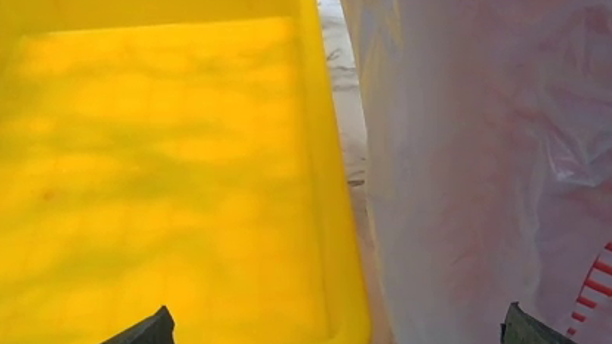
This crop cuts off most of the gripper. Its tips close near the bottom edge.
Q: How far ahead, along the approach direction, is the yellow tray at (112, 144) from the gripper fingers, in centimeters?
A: 21.7
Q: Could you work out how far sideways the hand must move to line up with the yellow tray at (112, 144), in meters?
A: 0.154 left
